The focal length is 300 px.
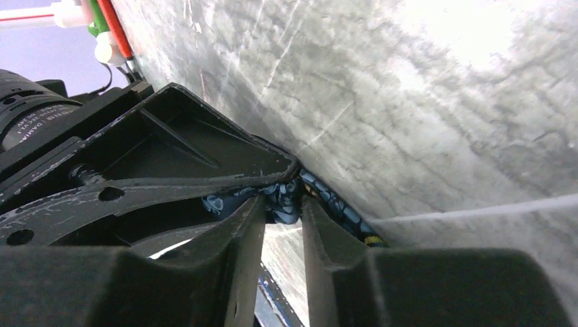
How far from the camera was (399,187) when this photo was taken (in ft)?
0.31

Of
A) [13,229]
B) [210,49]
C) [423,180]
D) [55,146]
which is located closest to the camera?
[423,180]

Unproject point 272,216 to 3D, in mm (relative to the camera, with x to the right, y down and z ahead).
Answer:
(-11, 28, 153)

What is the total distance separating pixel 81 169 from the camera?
0.413 ft

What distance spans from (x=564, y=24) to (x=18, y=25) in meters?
0.61

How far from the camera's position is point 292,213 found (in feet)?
0.49

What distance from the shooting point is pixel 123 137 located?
140 millimetres

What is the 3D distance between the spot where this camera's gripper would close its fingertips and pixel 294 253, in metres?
0.10

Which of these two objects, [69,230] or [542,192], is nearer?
[542,192]

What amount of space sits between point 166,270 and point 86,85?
885 mm

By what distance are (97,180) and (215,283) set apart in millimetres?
93

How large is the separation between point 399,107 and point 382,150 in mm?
17

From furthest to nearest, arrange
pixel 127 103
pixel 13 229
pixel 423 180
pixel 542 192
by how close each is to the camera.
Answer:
pixel 127 103 → pixel 13 229 → pixel 423 180 → pixel 542 192

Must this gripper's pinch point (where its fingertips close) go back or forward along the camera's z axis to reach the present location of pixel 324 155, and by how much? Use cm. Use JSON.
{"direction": "back", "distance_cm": 2.4}

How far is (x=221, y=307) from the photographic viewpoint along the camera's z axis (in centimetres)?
6.7

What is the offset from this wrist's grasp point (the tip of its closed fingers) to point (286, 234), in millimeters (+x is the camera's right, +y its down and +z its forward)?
(0, 36, 75)

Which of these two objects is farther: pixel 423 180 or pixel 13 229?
pixel 13 229

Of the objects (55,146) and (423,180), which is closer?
(423,180)

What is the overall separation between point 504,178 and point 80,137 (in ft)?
0.55

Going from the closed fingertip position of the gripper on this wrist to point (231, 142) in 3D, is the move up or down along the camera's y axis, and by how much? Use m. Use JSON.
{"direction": "up", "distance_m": 0.029}

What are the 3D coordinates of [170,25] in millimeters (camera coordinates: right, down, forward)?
(-97, -107, 230)

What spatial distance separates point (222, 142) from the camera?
0.15 metres

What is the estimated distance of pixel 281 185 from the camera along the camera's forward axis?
0.14 metres

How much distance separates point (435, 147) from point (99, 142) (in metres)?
0.14

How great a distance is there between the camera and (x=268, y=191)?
0.465 feet

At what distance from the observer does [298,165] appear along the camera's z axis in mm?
146

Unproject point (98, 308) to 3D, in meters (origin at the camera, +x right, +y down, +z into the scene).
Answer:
(-0.021, 0.015, 0.031)
